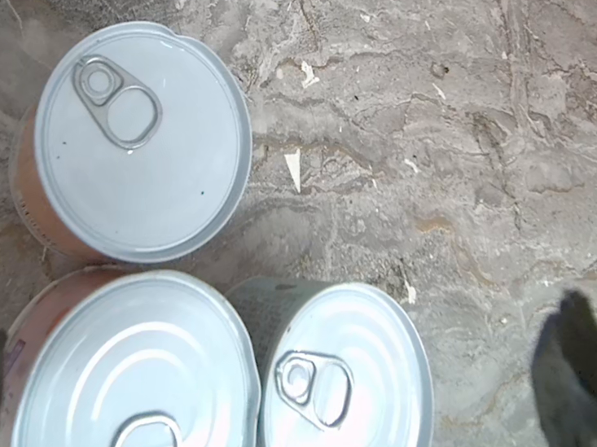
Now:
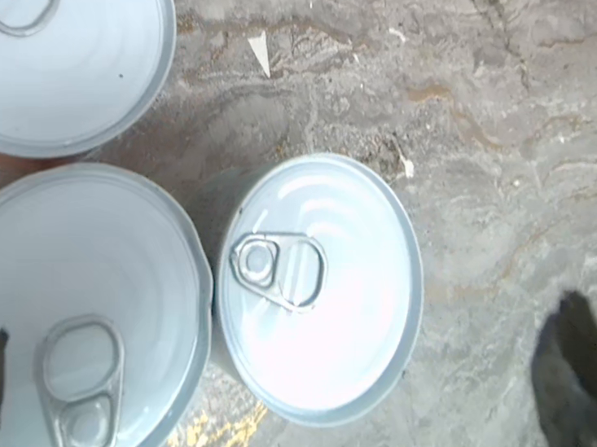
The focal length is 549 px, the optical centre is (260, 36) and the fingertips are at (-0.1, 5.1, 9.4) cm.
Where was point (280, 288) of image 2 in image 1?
[313, 406]
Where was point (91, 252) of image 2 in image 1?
[163, 353]
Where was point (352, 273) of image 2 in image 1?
[373, 399]
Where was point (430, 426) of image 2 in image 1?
out of view
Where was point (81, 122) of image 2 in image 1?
[167, 232]
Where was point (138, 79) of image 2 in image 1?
[215, 198]
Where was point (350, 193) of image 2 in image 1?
[378, 322]
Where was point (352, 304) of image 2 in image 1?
[371, 430]
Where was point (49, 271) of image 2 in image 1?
[126, 366]
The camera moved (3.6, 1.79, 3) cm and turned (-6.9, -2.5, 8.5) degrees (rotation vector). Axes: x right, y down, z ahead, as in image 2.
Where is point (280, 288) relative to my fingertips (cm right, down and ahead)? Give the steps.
In image 1: (313, 406)
Lens distortion: small
Corrected for the turn = (313, 406) rotated by (6.9, 2.5, -8.5) degrees = (379, 306)
Shift in x = 379 - 280 = 99 px
Pixels from centre = 379 - 260 = 119 px
Depth = (focal length * move right - pixels from centre * move ahead) / shift = (549 * 3.6 - 119 * 3) / 99 = (1976.4 - 357) / 99 = 1619.4 / 99 = 16.4 cm
Right of the camera ≈ 0.6 cm
Down from the camera ≈ 7.0 cm
From the fingertips = (right, down, depth) - fingertips = (0.6, 7.0, 16.4) - (-0.1, 5.1, 9.4) = (0.7, 1.9, 7.0) cm
Between the fingers? no
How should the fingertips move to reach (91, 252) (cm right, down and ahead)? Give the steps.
In image 1: (163, 353)
Lens distortion: small
Corrected for the turn = (163, 353) rotated by (6.9, 2.5, -8.5) degrees = (233, 277)
Shift in x = 233 - 91 = 142 px
Pixels from centre = 233 - 260 = -27 px
Depth = (focal length * move right - pixels from centre * move ahead) / shift = (549 * 3.6 - (-27) * 3) / 142 = (1976.4 - (-81)) / 142 = 2057.4 / 142 = 14.5 cm
Right of the camera ≈ -4.4 cm
Down from the camera ≈ 5.3 cm
From the fingertips = (right, down, depth) - fingertips = (-4.4, 5.3, 14.5) - (-0.1, 5.1, 9.4) = (-4.3, 0.2, 5.1) cm
Between the fingers? no
